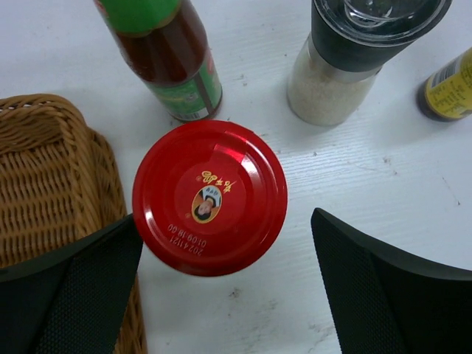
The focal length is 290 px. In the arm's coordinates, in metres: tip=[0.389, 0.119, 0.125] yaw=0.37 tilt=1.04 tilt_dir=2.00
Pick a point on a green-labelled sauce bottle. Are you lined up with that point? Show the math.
Green-labelled sauce bottle: at (173, 60)
Going straight down, the gripper lands at: (227, 217)
Error right in the picture ≈ -0.029 m
Error up in the picture ≈ 0.086 m
Picture right, in the arm's axes = (cos(yaw), sin(yaw)) = (cos(0.37), sin(0.37)) = (0.932, 0.362)
Picture up, in the arm's axes = (-sin(yaw), cos(yaw)) = (-0.362, 0.932)
Move = error right · picture right + error up · picture up = -0.029 · (0.932, 0.362) + 0.086 · (-0.362, 0.932) = (-0.058, 0.070) m
Goal = tip + move = (0.389, 0.119) + (-0.058, 0.070) = (0.331, 0.189) m
Length of the move = √((-0.058)² + 0.070²) = 0.091 m
Lined up (within 0.02 m)? 0.091 ≥ 0.02, so no
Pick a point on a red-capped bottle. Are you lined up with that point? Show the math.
Red-capped bottle: at (209, 195)
Going straight down, the gripper lands at: (227, 217)
Error right in the picture ≈ -0.003 m
Error up in the picture ≈ 0.006 m
Picture right, in the arm's axes = (cos(yaw), sin(yaw)) = (cos(0.37), sin(0.37)) = (0.932, 0.362)
Picture up, in the arm's axes = (-sin(yaw), cos(yaw)) = (-0.362, 0.932)
Move = error right · picture right + error up · picture up = -0.003 · (0.932, 0.362) + 0.006 · (-0.362, 0.932) = (-0.005, 0.005) m
Goal = tip + move = (0.389, 0.119) + (-0.005, 0.005) = (0.384, 0.124) m
Length of the move = √((-0.005)² + 0.005²) = 0.007 m
Lined up (within 0.02 m)? 0.007 < 0.02, so yes
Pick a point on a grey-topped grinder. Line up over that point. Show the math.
Grey-topped grinder: at (346, 66)
Going straight down, the gripper lands at: (227, 217)
Error right in the picture ≈ 0.067 m
Error up in the picture ≈ 0.080 m
Picture right, in the arm's axes = (cos(yaw), sin(yaw)) = (cos(0.37), sin(0.37)) = (0.932, 0.362)
Picture up, in the arm's axes = (-sin(yaw), cos(yaw)) = (-0.362, 0.932)
Move = error right · picture right + error up · picture up = 0.067 · (0.932, 0.362) + 0.080 · (-0.362, 0.932) = (0.033, 0.099) m
Goal = tip + move = (0.389, 0.119) + (0.033, 0.099) = (0.422, 0.218) m
Length of the move = √(0.033² + 0.099²) = 0.104 m
Lined up already (within 0.02 m)? 0.104 ≥ 0.02, so no
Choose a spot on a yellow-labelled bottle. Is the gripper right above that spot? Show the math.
Yellow-labelled bottle: at (450, 92)
Going straight down, the gripper lands at: (227, 217)
Error right in the picture ≈ 0.158 m
Error up in the picture ≈ 0.091 m
Picture right, in the arm's axes = (cos(yaw), sin(yaw)) = (cos(0.37), sin(0.37)) = (0.932, 0.362)
Picture up, in the arm's axes = (-sin(yaw), cos(yaw)) = (-0.362, 0.932)
Move = error right · picture right + error up · picture up = 0.158 · (0.932, 0.362) + 0.091 · (-0.362, 0.932) = (0.114, 0.142) m
Goal = tip + move = (0.389, 0.119) + (0.114, 0.142) = (0.503, 0.261) m
Length of the move = √(0.114² + 0.142²) = 0.182 m
Lined up (within 0.02 m)? 0.182 ≥ 0.02, so no
